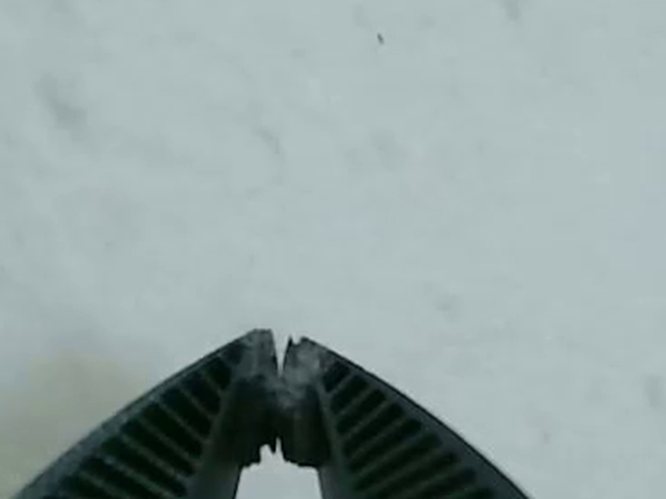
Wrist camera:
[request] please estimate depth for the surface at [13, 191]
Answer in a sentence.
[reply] It's 8.2 inches away.
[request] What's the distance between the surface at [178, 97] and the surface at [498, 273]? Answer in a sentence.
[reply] They're about 4.0 inches apart.
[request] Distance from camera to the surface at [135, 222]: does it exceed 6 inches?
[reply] Yes
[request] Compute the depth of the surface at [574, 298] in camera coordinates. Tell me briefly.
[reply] 9.3 inches or so.
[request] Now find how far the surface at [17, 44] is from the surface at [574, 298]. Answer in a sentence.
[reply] I'd say 6.6 inches.
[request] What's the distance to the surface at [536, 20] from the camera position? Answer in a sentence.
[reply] It's about 9.9 inches away.
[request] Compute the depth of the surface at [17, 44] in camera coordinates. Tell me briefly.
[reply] Depth: 8.5 inches.
